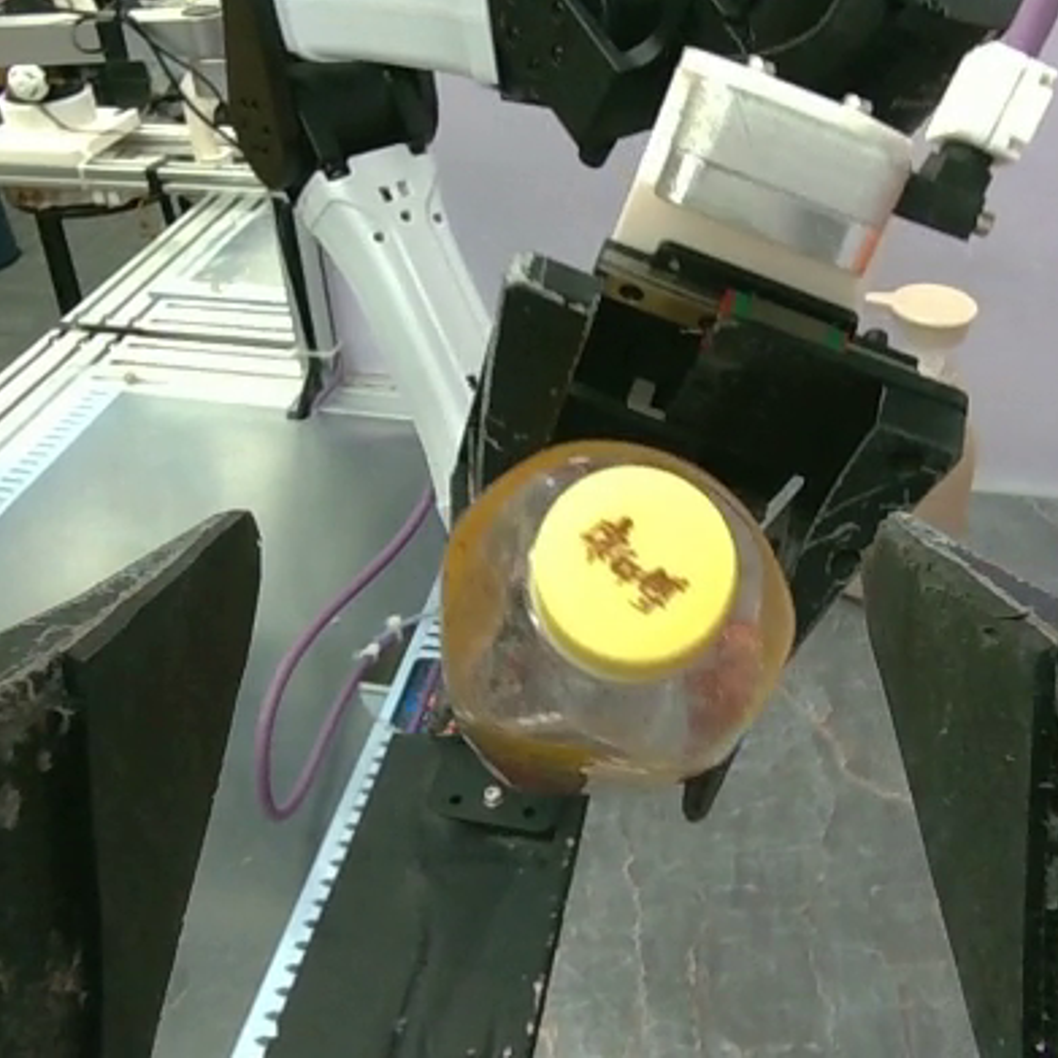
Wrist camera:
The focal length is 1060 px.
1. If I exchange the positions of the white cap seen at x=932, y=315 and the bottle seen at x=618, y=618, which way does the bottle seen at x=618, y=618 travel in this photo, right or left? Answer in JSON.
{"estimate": "right"}
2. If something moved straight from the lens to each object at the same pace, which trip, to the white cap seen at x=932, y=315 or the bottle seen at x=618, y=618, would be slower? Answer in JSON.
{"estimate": "the white cap"}
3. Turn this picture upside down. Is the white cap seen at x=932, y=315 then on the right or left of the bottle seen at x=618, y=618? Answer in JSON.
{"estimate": "left"}
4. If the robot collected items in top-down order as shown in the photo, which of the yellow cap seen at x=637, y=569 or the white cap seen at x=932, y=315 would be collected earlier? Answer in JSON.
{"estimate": "the white cap"}
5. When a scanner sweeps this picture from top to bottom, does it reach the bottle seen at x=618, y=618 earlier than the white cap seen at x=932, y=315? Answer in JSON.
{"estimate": "no"}
